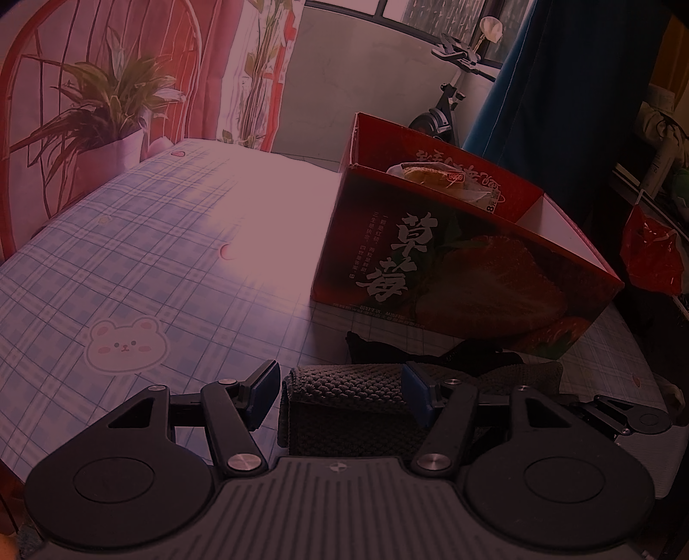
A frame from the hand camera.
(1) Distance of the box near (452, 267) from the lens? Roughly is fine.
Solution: Roughly 25 cm.
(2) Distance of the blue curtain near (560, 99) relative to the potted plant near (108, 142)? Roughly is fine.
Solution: Straight line: 72 cm.
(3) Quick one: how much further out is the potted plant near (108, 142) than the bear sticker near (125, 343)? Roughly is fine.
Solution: 12 cm behind.
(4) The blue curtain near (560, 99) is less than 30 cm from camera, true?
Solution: no
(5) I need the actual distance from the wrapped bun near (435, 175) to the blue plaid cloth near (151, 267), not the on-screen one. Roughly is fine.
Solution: Best guess: 30 cm.
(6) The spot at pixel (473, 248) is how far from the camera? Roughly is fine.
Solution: Its depth is about 23 cm.
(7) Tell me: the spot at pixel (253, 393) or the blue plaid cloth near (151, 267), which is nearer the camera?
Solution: the spot at pixel (253, 393)
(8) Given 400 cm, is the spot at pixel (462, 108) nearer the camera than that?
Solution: yes
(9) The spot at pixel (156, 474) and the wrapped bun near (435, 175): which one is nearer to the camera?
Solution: The spot at pixel (156, 474), it seems.
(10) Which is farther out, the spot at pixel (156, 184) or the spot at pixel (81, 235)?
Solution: That would be the spot at pixel (156, 184).
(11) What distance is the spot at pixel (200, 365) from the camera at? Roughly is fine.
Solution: About 21 cm from the camera.
